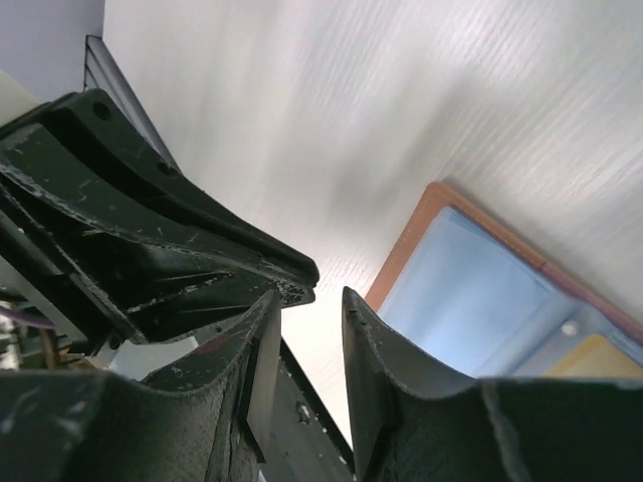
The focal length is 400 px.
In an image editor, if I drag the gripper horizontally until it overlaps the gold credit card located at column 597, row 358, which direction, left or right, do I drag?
right

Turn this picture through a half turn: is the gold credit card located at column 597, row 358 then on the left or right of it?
left

